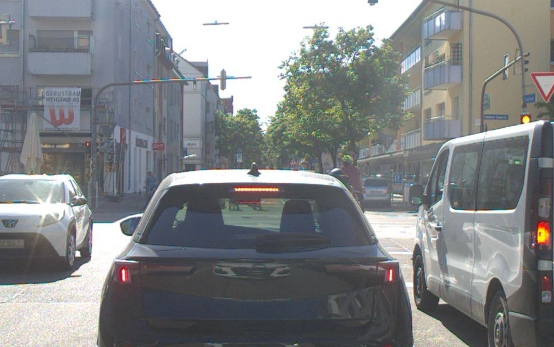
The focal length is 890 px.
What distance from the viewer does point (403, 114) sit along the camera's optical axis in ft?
187

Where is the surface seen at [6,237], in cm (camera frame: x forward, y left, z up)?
(1409, 429, -97)

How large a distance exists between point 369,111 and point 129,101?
47.1 ft

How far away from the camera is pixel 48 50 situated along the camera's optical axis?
4561 cm

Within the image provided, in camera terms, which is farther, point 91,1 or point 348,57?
point 348,57

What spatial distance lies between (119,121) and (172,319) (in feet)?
145

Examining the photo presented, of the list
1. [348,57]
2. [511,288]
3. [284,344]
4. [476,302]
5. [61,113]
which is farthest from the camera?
[348,57]

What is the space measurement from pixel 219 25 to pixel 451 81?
12.8 meters

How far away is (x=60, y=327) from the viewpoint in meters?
8.98

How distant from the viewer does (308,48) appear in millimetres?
55864

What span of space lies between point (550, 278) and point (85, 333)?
14.8 ft

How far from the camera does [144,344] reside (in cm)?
461

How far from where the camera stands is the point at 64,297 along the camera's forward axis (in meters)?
11.4

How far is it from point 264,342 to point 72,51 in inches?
1682

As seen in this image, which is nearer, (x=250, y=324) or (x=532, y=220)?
(x=250, y=324)

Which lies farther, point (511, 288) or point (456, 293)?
point (456, 293)

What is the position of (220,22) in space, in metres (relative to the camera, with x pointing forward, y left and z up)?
(46.96, 3.00, 7.60)

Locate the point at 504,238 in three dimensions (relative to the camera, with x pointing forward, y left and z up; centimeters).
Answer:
(710, -182, -49)

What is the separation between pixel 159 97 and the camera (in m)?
66.7

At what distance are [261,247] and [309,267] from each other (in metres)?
0.27

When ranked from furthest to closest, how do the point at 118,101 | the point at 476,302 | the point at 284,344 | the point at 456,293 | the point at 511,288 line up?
the point at 118,101 → the point at 456,293 → the point at 476,302 → the point at 511,288 → the point at 284,344

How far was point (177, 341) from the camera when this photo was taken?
15.4 ft

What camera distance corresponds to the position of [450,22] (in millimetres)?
47602
